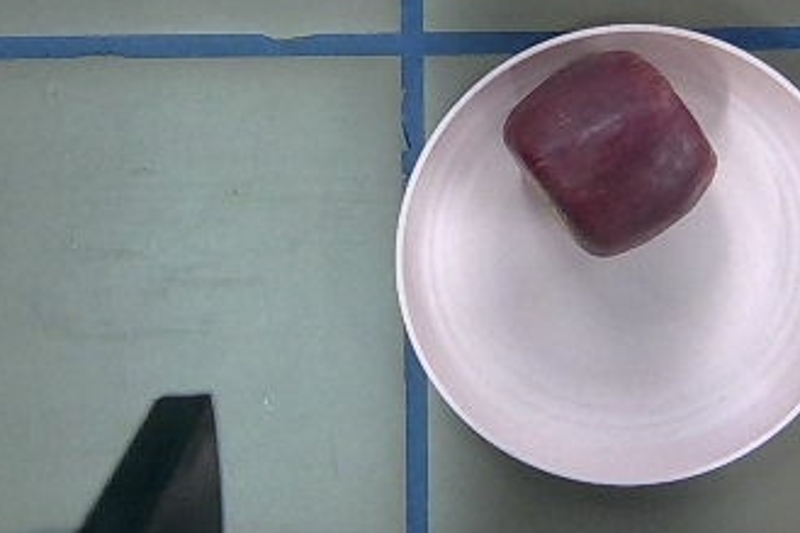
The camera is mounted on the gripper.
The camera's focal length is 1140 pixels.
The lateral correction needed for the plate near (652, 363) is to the right.
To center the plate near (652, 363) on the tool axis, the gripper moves 2.4 in to the right and 5.0 in down.
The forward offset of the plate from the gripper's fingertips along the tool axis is 12.9 in.
